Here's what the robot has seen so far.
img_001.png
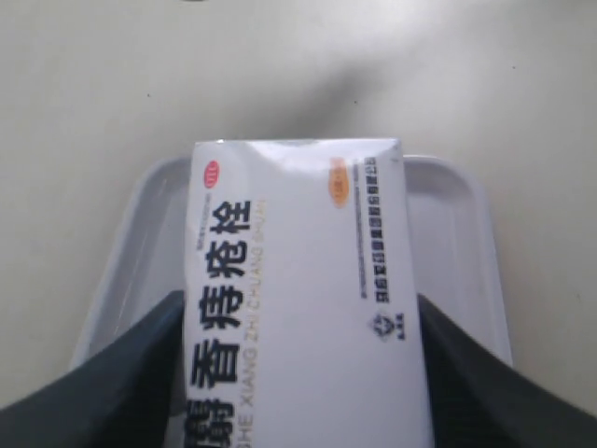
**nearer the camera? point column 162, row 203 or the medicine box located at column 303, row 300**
The medicine box located at column 303, row 300

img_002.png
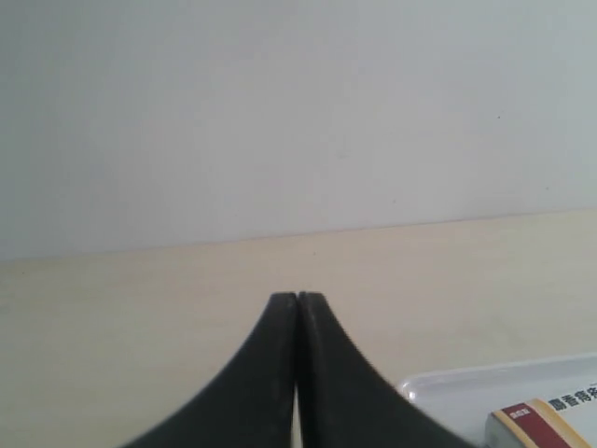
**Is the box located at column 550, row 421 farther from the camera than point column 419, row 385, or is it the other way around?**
Point column 419, row 385

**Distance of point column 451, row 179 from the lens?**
70cm

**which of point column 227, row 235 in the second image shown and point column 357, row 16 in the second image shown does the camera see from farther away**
Point column 227, row 235 in the second image shown

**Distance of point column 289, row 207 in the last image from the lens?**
70cm

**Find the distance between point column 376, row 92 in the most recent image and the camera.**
64cm

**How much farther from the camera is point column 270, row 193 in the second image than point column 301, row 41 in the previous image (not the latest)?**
35cm

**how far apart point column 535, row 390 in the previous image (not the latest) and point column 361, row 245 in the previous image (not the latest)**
4cm

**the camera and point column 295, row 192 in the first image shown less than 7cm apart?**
No

